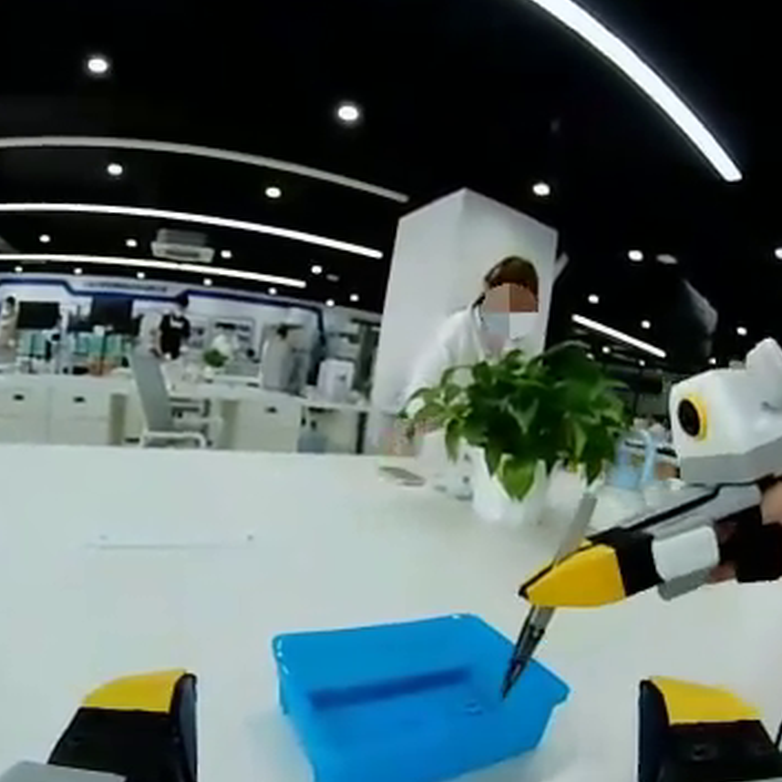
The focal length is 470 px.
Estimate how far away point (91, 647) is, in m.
0.28
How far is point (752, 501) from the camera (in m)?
0.19
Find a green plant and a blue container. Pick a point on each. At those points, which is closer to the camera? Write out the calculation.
Green plant: at (537, 410), depth ≈ 71.2 cm
Blue container: at (393, 707), depth ≈ 30.4 cm
Compare the depths: 30.4 < 71.2
Answer: blue container
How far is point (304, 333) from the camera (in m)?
4.75
